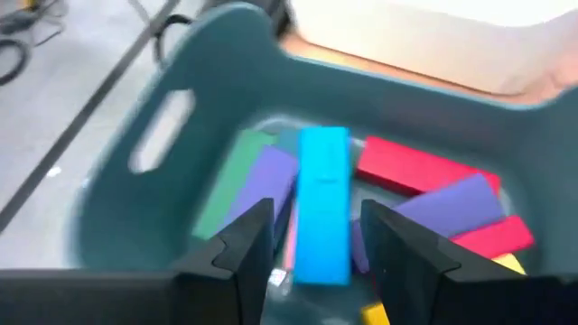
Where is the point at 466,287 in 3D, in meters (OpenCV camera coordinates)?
(0.030, 0.021, 0.050)

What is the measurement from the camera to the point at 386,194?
172 mm

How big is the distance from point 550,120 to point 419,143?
0.061m

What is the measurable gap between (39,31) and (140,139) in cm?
206.1

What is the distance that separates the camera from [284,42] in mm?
233

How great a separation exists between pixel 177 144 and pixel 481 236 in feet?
0.501

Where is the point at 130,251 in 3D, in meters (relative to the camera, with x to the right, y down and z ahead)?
(-0.074, 0.039, 0.134)

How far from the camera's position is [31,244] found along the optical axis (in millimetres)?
1068

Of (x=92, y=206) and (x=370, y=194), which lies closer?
(x=92, y=206)

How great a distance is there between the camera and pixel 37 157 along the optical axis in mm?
1238

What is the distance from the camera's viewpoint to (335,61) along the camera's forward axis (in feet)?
0.726

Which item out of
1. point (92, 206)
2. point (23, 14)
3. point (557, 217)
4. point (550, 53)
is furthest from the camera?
point (23, 14)

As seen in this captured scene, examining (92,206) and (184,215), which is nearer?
(92,206)

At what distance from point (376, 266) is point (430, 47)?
0.156m

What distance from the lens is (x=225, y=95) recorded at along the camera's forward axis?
169mm

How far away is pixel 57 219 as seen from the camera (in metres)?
1.104

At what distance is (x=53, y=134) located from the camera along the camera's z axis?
1.276 m

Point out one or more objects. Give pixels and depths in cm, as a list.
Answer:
- green bar [233,171]: 17.6 cm
- red bar [411,167]: 16.3 cm
- cyan bar [324,203]: 13.2 cm
- purple bar [263,184]: 15.2 cm
- teal tray [136,118]: 12.6 cm
